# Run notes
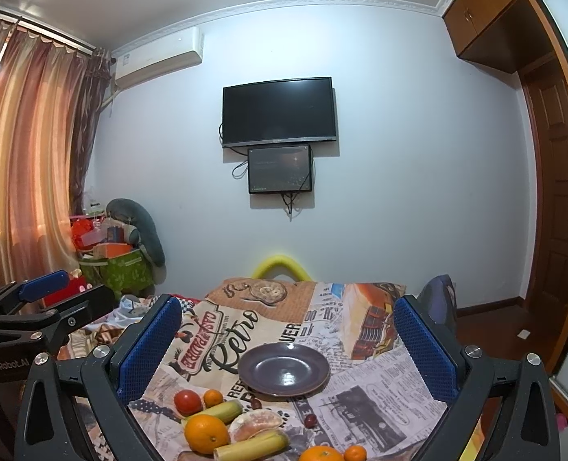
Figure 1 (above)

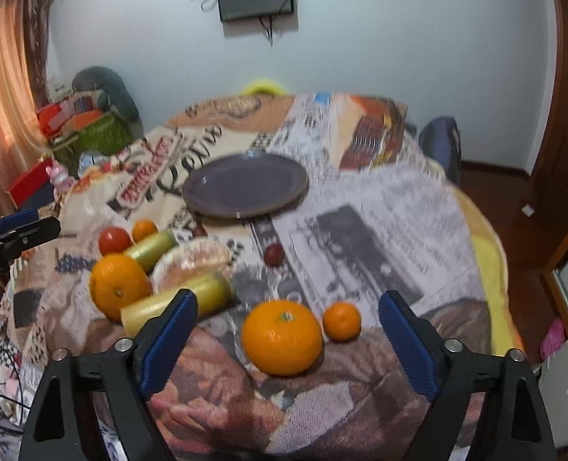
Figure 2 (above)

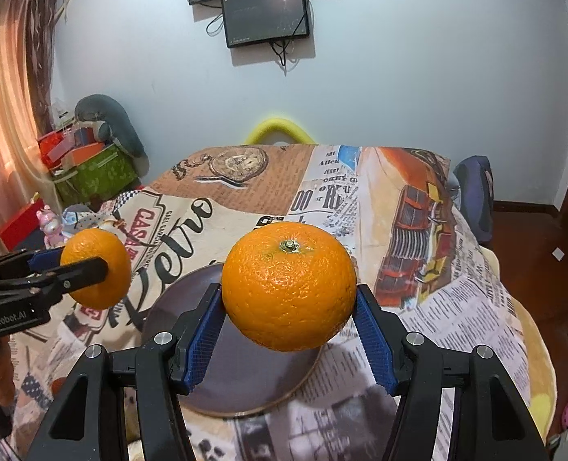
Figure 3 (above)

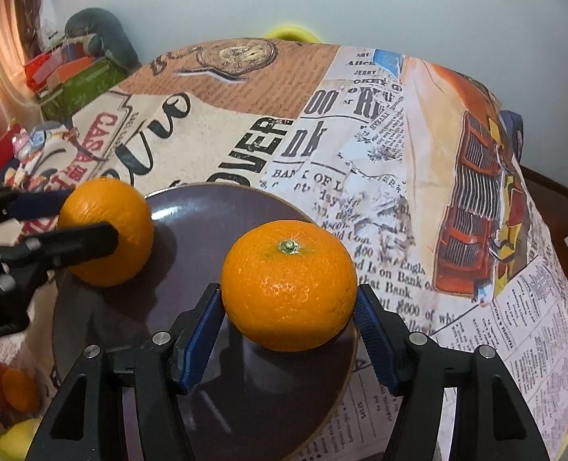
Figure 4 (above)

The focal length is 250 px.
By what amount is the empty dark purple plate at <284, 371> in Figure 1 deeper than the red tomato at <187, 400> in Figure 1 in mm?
The gap is 140 mm.

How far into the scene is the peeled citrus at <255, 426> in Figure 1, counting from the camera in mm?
I'd estimate 320 mm.

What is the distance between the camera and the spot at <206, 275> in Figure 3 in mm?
I'd estimate 308 mm.

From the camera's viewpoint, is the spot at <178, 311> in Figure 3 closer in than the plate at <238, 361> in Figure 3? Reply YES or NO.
NO.

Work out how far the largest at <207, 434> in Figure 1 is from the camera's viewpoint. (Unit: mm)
Estimated at 257 mm.

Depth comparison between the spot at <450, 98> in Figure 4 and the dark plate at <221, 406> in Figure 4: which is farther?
The spot at <450, 98> in Figure 4 is the farther one.

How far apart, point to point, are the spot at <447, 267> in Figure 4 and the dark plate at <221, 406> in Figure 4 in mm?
Somewhere around 166 mm.

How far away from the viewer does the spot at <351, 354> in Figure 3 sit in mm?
About 219 mm.

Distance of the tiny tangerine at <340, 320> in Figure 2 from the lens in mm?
The tiny tangerine at <340, 320> in Figure 2 sits about 201 mm away.

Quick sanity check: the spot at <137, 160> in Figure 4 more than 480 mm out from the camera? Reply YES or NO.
NO.

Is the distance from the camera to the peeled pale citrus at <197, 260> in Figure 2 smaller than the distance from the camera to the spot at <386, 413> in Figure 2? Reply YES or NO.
NO.

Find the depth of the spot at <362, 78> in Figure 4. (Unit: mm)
279 mm or so.

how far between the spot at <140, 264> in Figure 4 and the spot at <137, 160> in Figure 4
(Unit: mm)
About 150 mm.

